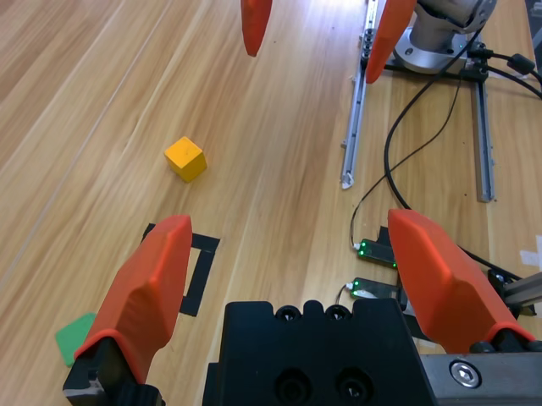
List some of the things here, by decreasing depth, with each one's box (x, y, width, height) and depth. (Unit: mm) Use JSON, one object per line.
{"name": "metal rail", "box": [340, 0, 38, 189], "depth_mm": 495}
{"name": "metal rail", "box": [474, 82, 21, 120], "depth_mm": 475}
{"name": "orange cube", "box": [164, 137, 43, 46], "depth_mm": 452}
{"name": "black tape", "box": [141, 223, 79, 94], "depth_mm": 437}
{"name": "black tape", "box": [376, 226, 15, 21], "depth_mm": 434}
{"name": "green block", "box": [55, 313, 41, 54], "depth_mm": 350}
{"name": "metal rail", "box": [504, 272, 38, 35], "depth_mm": 338}

